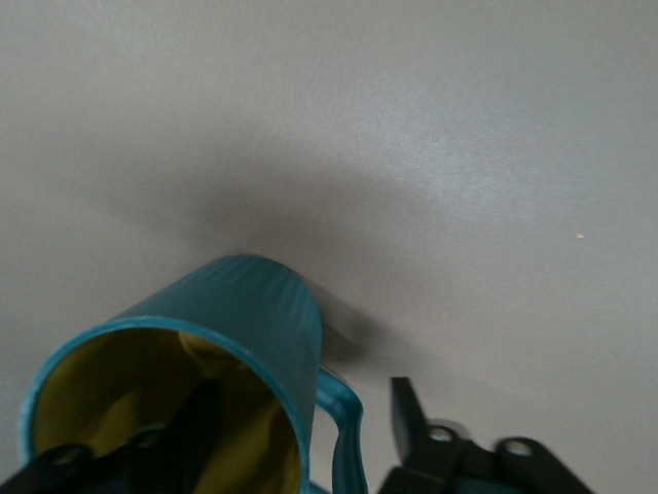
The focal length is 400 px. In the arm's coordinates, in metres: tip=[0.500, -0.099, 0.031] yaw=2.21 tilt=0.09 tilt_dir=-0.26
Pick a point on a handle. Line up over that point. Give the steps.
Handle: at (334, 398)
Where the gripper would land: (313, 360)
Gap right in the picture ≈ 0.011 m
Gap up in the picture ≈ -0.016 m
Picture right, in the arm's axes = (cos(yaw), sin(yaw)) = (cos(2.21), sin(2.21)) = (-0.597, 0.803)
Picture up, in the arm's axes = (-sin(yaw), cos(yaw)) = (-0.803, -0.597)
Move = gap right * picture right + gap up * picture up = 0.011 * (-0.597, 0.803) + (-0.016) * (-0.803, -0.597) = (0.006, 0.018) m
Target = tip + move = (0.500, -0.099) + (0.006, 0.018) = (0.506, -0.081) m
Distance to move = sqrt(0.006^2 + 0.018^2) = 0.019 m
Lined up before the move (within 0.02 m)? 0.019 < 0.02, so yes
